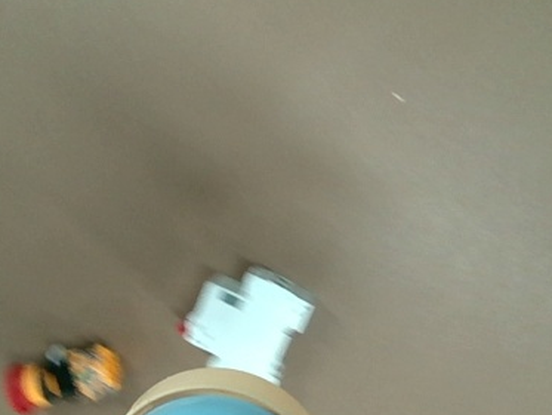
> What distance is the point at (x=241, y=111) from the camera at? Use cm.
39.7 cm
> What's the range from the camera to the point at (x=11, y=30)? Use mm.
409 mm
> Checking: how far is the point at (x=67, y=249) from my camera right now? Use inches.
16.4 in
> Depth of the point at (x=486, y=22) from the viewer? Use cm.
37.9 cm
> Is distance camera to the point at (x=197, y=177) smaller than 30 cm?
no
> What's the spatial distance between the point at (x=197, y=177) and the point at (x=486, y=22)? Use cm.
21.1 cm
